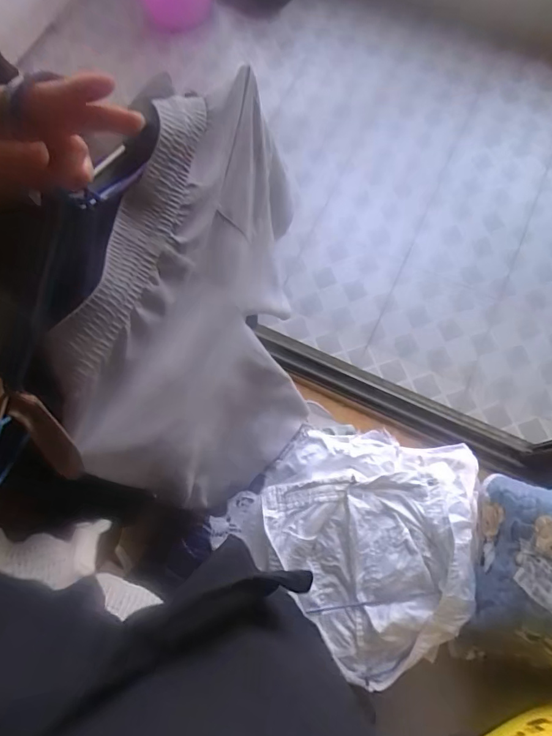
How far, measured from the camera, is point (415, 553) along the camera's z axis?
77.1 centimetres

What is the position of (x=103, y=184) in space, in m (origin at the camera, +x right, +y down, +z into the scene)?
(-0.148, -0.158, 0.400)

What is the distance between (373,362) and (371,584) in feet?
2.372

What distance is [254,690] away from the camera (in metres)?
0.447

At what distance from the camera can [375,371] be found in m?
1.361

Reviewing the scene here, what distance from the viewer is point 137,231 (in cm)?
42.4

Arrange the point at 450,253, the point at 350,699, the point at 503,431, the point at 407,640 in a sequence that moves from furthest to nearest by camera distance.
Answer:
the point at 450,253, the point at 503,431, the point at 407,640, the point at 350,699

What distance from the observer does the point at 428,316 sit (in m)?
1.423

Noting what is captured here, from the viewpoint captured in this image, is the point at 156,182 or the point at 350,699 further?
the point at 350,699

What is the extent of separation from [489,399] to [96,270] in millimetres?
1218

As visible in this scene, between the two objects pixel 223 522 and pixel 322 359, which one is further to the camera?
pixel 322 359

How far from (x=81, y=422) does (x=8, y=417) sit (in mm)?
61

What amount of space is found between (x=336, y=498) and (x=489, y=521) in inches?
10.02

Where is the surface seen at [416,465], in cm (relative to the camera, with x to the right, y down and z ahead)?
(25.5, 17.7, 84.5)

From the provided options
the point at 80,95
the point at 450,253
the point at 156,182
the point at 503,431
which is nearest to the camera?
the point at 80,95

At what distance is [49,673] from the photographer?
1.050 ft

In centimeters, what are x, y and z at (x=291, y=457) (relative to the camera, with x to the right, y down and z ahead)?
(2.7, 15.7, 82.0)

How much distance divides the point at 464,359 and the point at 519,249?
448 millimetres

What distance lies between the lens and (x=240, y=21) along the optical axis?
2.107 metres

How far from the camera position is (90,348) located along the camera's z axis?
15.99 inches

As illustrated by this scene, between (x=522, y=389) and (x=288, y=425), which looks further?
(x=522, y=389)

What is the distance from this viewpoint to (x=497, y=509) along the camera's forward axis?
0.757 m

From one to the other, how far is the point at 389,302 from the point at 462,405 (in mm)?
390
